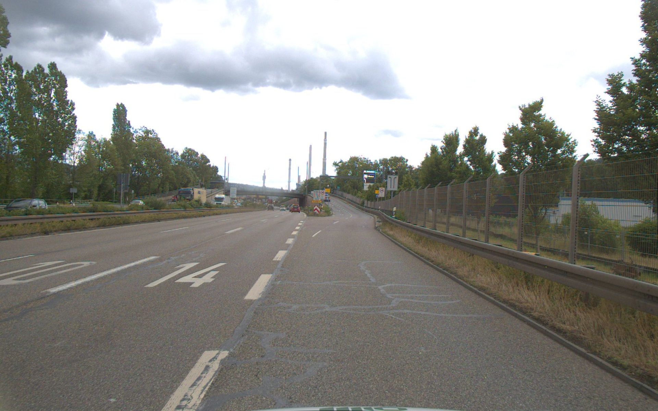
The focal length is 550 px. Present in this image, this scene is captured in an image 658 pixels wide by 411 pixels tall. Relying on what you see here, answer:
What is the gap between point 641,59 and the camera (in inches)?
454

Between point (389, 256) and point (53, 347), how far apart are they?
11360 millimetres

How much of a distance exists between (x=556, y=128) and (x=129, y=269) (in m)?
13.7

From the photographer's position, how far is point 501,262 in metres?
11.7

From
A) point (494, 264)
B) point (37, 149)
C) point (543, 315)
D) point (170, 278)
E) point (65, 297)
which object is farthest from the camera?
point (37, 149)

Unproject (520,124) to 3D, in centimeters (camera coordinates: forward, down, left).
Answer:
(1972, -263, -663)

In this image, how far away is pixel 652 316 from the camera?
6.16 m

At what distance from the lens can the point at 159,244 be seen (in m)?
19.5

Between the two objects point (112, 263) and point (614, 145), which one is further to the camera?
point (112, 263)

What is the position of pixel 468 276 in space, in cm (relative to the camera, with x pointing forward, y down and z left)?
(1087, 139, -265)

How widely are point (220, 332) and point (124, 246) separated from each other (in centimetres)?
1341

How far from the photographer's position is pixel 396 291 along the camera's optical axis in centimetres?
952

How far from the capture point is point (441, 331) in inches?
259

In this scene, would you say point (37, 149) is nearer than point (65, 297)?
No

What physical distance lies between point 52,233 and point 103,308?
18.2 m

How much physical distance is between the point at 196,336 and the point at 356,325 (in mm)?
1905

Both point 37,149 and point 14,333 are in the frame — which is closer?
point 14,333

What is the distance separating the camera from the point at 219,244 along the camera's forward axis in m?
20.2

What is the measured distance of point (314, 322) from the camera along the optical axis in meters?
6.91

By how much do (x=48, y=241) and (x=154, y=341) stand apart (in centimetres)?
1698

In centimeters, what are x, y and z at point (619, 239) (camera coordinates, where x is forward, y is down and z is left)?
(810, 53, -417)

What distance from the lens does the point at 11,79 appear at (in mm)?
71516

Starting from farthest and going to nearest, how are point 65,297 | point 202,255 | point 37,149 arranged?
point 37,149, point 202,255, point 65,297
